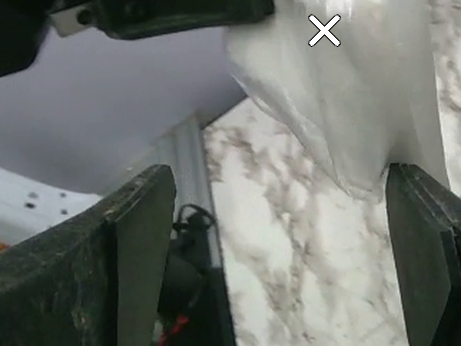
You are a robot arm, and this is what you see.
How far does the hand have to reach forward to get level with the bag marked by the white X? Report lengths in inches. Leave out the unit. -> 0.6
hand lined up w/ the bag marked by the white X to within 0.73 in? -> no
